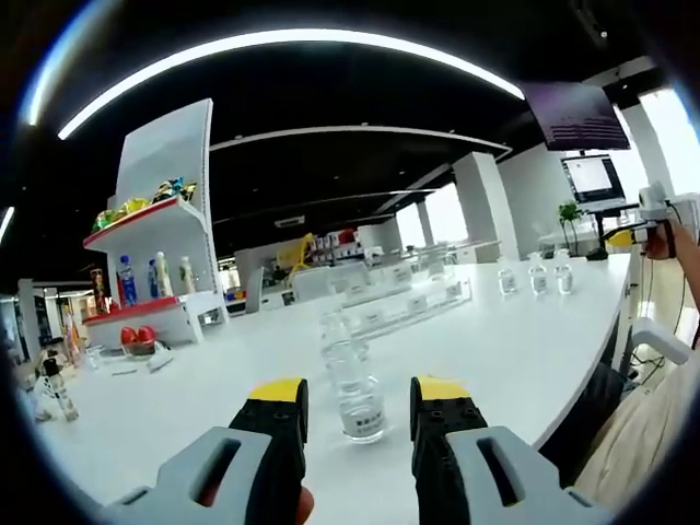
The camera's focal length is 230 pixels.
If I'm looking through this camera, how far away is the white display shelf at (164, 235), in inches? 31 in.
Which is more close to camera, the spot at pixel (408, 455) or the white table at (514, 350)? The spot at pixel (408, 455).
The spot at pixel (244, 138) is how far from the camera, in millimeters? 2300 mm.
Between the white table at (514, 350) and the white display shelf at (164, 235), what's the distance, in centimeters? 126 cm.
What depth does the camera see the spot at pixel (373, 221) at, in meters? 5.93 m.
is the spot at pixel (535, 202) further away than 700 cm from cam No.
